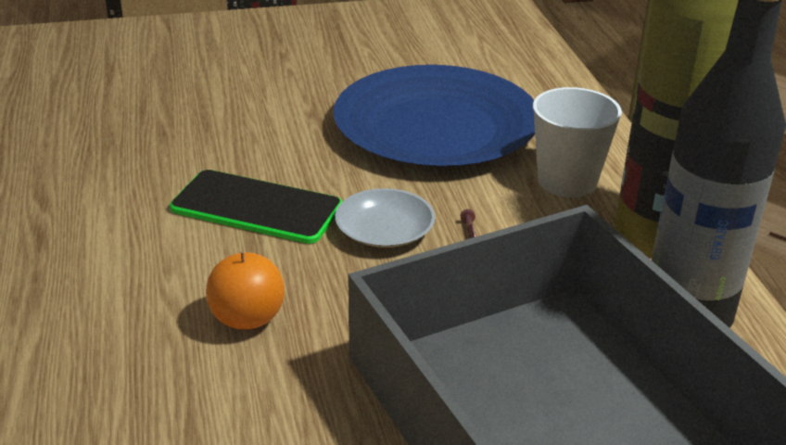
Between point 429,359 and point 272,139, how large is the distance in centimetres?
37.9

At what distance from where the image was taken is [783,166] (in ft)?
7.678

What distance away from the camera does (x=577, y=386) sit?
0.798 metres

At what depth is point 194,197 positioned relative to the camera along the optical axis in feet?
3.264

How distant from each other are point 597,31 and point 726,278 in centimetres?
220.4

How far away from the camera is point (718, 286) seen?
82.0cm

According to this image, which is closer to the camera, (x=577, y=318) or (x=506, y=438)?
(x=506, y=438)

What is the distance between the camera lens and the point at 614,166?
1070 mm

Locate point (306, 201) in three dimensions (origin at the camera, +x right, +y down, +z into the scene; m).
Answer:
(-0.083, -0.020, 0.992)

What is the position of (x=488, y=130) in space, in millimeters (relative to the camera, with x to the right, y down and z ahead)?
(104, -100, 1119)

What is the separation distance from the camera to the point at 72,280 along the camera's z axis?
0.901 m

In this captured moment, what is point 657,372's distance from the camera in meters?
0.813

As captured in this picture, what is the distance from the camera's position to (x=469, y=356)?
2.704 feet

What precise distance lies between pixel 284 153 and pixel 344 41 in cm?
27.9

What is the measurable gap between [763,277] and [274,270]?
4.661 feet

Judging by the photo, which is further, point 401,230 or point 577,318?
point 401,230

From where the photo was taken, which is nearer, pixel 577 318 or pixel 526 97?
pixel 577 318
